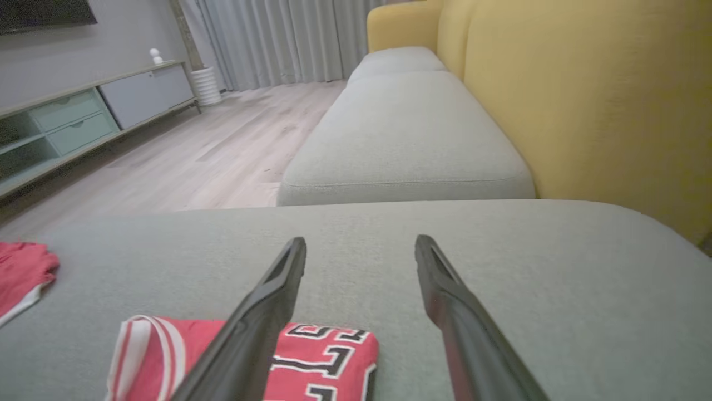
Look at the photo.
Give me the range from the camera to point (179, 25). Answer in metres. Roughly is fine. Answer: That's 2.7 metres.
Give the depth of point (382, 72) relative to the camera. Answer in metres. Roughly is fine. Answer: 1.4 metres, roughly.
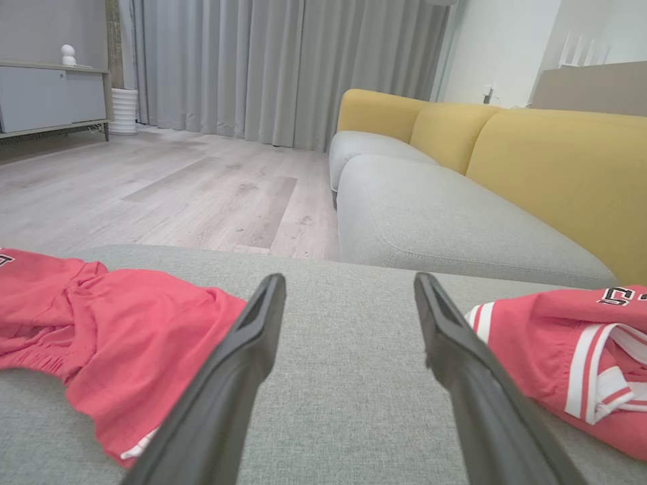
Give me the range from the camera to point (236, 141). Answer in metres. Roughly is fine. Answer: That's 3.5 metres.
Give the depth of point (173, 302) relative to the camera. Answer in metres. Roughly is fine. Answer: 0.3 metres, roughly.
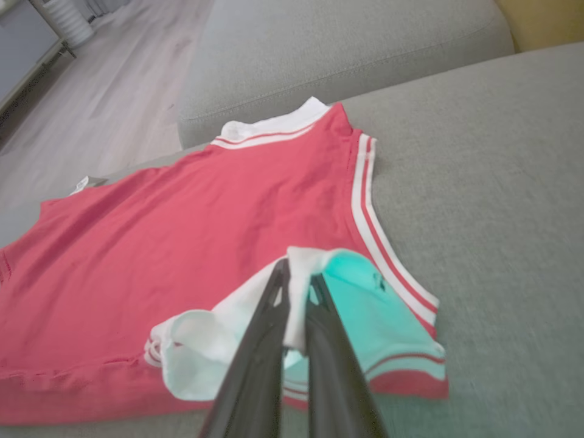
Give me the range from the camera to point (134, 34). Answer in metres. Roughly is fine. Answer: That's 2.3 metres.
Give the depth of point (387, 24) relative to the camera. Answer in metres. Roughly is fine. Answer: 0.5 metres, roughly.
